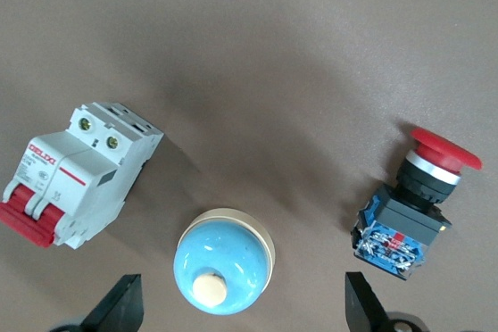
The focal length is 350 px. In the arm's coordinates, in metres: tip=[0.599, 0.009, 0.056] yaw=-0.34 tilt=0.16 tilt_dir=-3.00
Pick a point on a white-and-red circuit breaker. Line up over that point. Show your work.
White-and-red circuit breaker: at (77, 173)
Going straight down, the gripper lands at: (259, 236)
Gap right in the image ≈ -0.079 m
Gap up in the image ≈ 0.049 m
Image right, in the arm's axes = (cos(yaw), sin(yaw)) = (cos(-0.34), sin(-0.34)) = (0.943, -0.333)
Image up, in the arm's axes = (-sin(yaw), cos(yaw)) = (0.333, 0.943)
Move = gap right · image right + gap up · image up = -0.079 · (0.943, -0.333) + 0.049 · (0.333, 0.943) = (-0.058, 0.073) m
New position = tip + move = (0.599, 0.009) + (-0.058, 0.073) = (0.541, 0.082) m
Length of the move = √((-0.058)² + 0.073²) = 0.093 m
Already lined up (within 0.02 m)? 0.093 ≥ 0.02, so no
